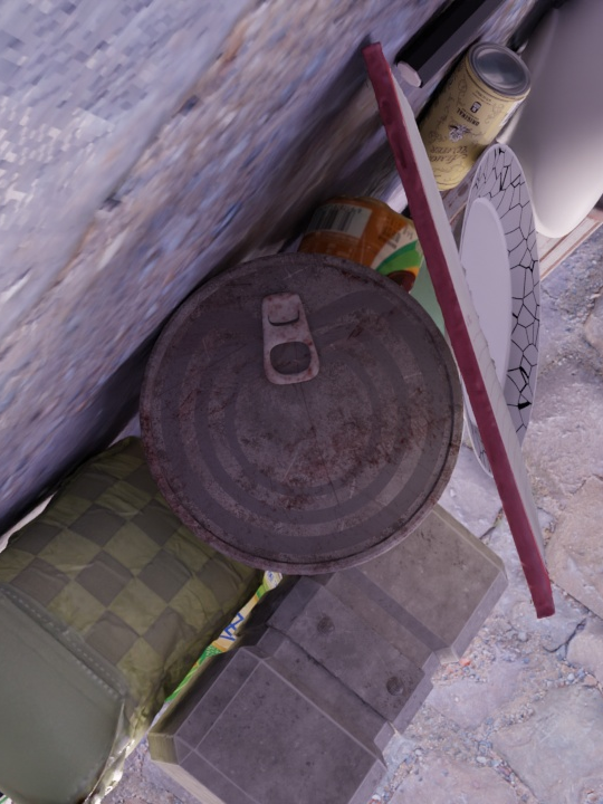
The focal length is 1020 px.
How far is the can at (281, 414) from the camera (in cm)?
43.0
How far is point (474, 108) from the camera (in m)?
0.533
